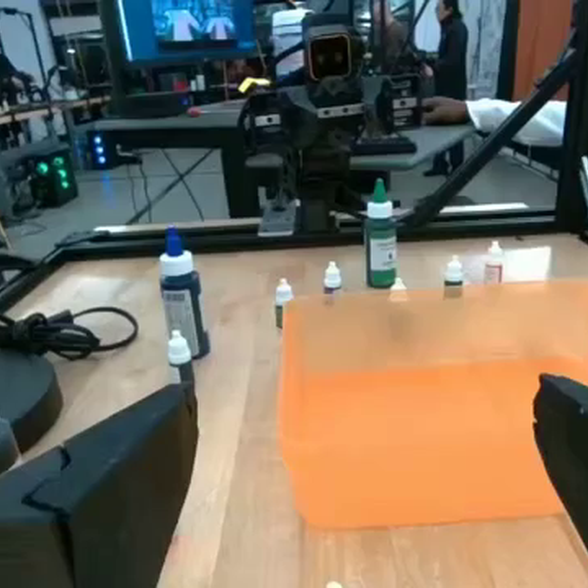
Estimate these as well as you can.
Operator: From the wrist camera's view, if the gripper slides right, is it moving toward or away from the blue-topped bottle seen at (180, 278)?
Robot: away from
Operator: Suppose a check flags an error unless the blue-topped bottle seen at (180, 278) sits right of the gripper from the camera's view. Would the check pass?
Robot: no
